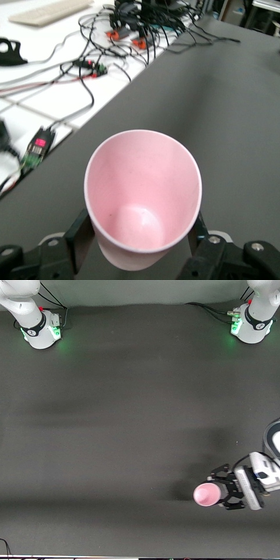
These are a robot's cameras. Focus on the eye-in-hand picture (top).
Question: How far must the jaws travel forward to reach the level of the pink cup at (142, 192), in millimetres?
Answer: The pink cup at (142, 192) is 21 mm ahead.

